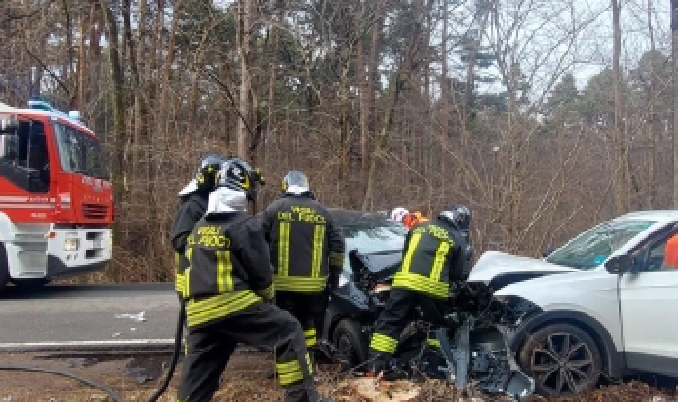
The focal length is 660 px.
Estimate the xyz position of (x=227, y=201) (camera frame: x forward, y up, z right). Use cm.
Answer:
(399, 0, -66)

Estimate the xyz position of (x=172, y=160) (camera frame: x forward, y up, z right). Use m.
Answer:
(13.65, 0.82, -3.39)

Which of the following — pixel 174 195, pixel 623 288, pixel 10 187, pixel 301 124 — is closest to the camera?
pixel 623 288

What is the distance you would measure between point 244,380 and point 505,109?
9.48 metres

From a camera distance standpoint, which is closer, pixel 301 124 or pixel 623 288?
pixel 623 288

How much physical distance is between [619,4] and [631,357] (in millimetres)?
12990

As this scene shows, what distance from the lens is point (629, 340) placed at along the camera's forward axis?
497 centimetres

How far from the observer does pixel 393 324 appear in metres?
5.09

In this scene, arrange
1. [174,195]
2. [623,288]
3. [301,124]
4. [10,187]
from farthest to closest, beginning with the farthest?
[301,124], [174,195], [10,187], [623,288]

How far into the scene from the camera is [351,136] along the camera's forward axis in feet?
53.4

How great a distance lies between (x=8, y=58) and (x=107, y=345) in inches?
418

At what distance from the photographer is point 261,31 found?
13.4 meters

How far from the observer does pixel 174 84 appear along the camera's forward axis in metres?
15.1

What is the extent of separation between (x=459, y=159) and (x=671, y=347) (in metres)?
8.52

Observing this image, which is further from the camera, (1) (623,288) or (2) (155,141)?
(2) (155,141)

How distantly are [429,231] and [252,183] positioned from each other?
1418mm

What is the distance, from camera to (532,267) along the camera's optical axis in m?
5.61

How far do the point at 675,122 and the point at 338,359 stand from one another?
1245cm

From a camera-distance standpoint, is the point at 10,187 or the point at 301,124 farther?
the point at 301,124

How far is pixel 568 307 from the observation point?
4923 millimetres

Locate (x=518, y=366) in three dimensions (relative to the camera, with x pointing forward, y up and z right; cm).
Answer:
(485, -121, 132)

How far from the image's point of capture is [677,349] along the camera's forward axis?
4.78m

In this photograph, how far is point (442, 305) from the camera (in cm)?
511
